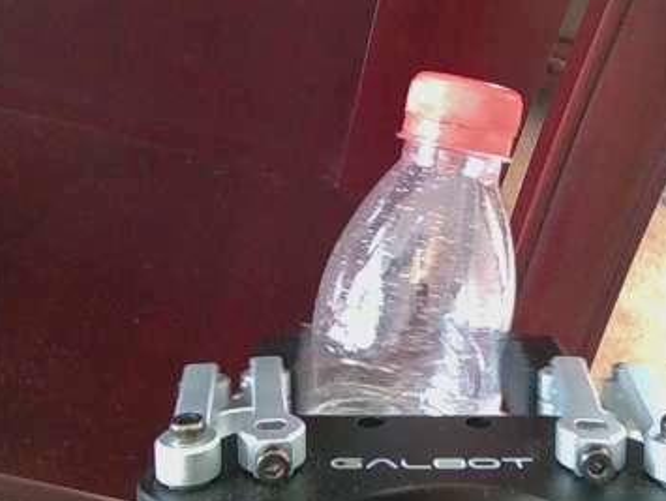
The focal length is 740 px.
Find the distance between the surface at 621,152 and the camera.
346 mm, roughly.
Find the distance between the surface at 30,12 and the camera.
Looks like 652 mm.
Find the depth of the surface at 531,318.
Estimated at 436 mm.
The surface at 132,66 is how far from the camera?
Approximately 678 mm.
the surface at 45,299 further from lens than the surface at 90,83
Write 1 for yes and 0 for no.
0
